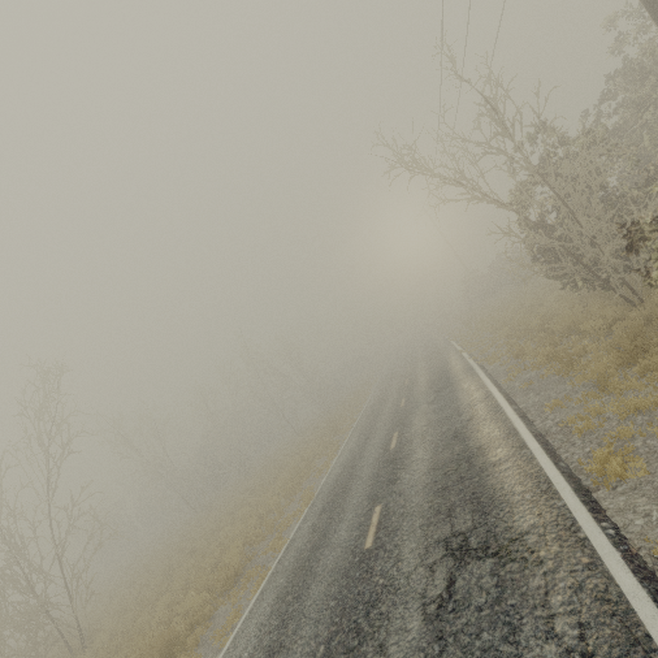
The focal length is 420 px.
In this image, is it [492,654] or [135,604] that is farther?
[135,604]

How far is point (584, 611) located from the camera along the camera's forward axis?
13.4ft

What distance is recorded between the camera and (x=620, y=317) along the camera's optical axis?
11802 mm

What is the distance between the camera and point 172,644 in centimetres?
959

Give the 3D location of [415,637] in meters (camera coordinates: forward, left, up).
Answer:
(4.96, -1.06, -3.84)

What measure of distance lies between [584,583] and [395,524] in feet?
13.9

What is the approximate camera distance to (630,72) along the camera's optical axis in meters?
16.4

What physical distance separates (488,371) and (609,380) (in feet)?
23.5

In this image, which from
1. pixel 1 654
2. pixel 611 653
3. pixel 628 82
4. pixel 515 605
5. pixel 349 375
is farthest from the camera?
pixel 349 375

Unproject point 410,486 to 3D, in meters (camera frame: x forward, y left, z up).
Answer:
(9.64, -1.86, -3.73)

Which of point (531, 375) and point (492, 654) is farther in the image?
point (531, 375)

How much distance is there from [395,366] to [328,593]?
3381cm

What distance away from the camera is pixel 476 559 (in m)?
5.75

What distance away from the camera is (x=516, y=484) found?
708cm

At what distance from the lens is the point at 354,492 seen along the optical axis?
470 inches

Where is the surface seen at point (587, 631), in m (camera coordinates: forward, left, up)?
(3.89, -2.40, -2.85)

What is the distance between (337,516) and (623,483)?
6.97 meters

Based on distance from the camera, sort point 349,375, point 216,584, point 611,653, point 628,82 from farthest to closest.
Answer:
point 349,375 > point 628,82 > point 216,584 > point 611,653

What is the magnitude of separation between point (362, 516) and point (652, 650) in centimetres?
684

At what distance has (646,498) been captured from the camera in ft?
17.4

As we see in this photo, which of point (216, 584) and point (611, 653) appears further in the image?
point (216, 584)

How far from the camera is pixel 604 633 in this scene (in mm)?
3781
